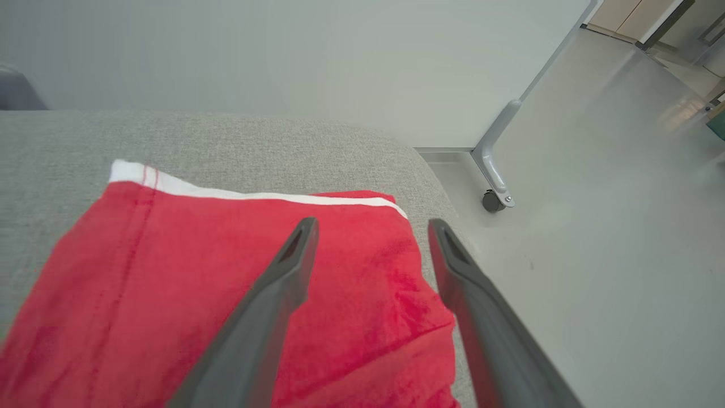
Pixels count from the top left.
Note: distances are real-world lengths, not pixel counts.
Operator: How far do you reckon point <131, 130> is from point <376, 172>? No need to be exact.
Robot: 0.19 m.
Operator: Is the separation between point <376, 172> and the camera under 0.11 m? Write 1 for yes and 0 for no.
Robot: 0
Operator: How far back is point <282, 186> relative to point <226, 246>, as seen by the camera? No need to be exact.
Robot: 0.08 m.
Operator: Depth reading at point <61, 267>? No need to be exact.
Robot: 0.09 m.
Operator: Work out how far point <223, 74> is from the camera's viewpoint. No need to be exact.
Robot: 0.45 m.
